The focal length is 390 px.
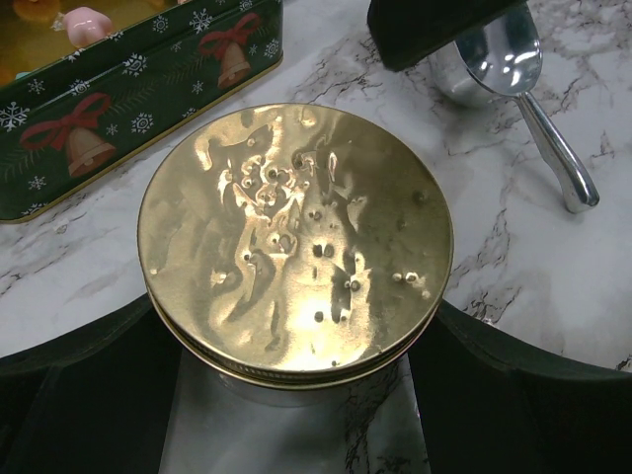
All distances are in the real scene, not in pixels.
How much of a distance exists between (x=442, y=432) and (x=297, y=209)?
68 millimetres

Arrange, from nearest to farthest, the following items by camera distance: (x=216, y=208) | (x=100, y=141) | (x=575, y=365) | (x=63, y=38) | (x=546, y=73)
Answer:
(x=575, y=365) → (x=216, y=208) → (x=100, y=141) → (x=63, y=38) → (x=546, y=73)

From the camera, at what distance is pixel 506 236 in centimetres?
18.4

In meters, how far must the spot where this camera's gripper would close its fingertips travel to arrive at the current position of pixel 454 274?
0.071

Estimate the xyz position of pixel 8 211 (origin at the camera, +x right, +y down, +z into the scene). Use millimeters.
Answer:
(-125, -12, 154)

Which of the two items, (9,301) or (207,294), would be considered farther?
(9,301)

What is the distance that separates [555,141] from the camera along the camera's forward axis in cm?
18.7

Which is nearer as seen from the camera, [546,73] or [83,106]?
[83,106]

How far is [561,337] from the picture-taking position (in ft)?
0.536

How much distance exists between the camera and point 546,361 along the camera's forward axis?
0.071m

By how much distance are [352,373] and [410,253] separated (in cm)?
3.3

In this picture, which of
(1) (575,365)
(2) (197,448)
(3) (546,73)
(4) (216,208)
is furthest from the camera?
(3) (546,73)

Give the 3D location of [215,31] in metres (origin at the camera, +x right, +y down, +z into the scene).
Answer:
(-0.046, -0.094, 0.171)

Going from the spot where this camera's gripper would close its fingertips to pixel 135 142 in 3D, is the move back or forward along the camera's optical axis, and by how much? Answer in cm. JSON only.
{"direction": "forward", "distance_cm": 2.9}

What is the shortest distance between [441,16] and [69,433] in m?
0.101

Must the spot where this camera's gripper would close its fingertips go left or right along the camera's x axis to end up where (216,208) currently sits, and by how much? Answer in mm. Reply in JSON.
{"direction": "left", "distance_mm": 20}

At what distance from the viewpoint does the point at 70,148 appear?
15.4 cm

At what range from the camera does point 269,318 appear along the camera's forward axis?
0.282 feet

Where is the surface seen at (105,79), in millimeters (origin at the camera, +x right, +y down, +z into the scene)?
(-82, -62, 146)

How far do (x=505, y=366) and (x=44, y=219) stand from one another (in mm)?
180

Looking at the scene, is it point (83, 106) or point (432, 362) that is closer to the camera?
point (432, 362)

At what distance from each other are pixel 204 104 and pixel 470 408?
0.595 ft

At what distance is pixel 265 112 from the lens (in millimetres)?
117

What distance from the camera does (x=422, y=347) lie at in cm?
11.6

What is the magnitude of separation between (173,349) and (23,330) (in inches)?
2.82

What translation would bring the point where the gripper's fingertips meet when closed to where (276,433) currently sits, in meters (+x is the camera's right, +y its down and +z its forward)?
(-0.009, 0.048, -0.014)

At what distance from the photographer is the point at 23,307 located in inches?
5.72
